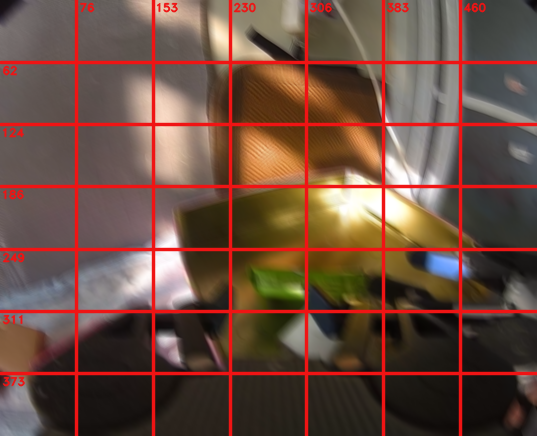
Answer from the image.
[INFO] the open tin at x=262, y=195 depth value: 368 mm.
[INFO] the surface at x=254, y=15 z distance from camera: 243 mm.
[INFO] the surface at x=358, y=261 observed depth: 326 mm.
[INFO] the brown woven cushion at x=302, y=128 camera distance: 344 mm.
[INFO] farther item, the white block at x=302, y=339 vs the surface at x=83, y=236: The surface at x=83, y=236.
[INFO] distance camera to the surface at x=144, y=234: 318 mm.
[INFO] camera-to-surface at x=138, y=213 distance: 301 mm.
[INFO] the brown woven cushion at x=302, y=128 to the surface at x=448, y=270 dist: 275 mm.
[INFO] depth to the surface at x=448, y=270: 163 mm.
